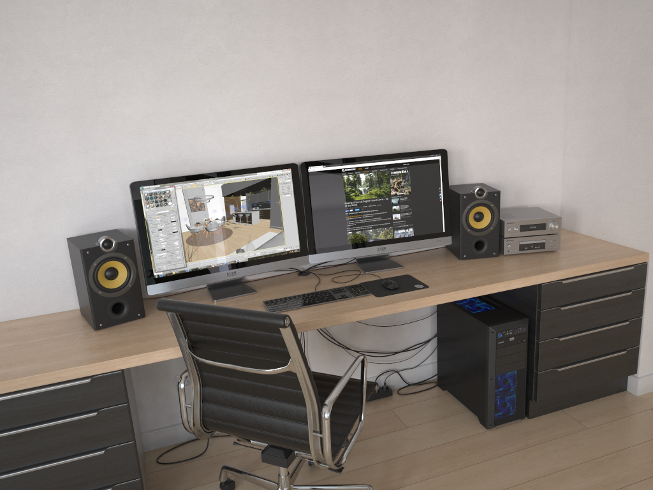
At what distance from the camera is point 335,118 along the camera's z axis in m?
2.62

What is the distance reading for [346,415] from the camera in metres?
2.04

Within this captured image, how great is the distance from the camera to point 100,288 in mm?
2149

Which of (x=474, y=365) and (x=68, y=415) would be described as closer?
(x=68, y=415)

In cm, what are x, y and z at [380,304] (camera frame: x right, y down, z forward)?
(22, 24, 226)

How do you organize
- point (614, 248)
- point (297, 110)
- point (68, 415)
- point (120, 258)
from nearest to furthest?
point (68, 415), point (120, 258), point (297, 110), point (614, 248)

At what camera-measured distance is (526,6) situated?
282 cm

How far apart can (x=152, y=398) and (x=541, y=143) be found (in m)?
2.37

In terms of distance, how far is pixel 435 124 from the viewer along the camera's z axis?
280 cm

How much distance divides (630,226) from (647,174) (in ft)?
0.89

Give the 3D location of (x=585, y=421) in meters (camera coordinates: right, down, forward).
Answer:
(1.23, 0.84, 2.68)

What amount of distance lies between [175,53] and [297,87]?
536mm

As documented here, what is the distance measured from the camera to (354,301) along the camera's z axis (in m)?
2.31

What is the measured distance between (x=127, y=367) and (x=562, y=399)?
2.05 metres

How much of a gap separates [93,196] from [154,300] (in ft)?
1.66

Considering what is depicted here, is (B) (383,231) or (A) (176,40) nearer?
(A) (176,40)

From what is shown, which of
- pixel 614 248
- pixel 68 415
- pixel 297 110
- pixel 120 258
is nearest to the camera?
pixel 68 415

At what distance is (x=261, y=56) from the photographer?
8.00ft

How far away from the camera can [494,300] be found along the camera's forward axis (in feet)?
9.25

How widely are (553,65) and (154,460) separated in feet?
9.13

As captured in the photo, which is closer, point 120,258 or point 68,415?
point 68,415

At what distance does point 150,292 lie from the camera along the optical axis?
2.30 m

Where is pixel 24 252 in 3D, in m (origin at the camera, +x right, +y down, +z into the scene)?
(-1.23, 0.03, 2.30)
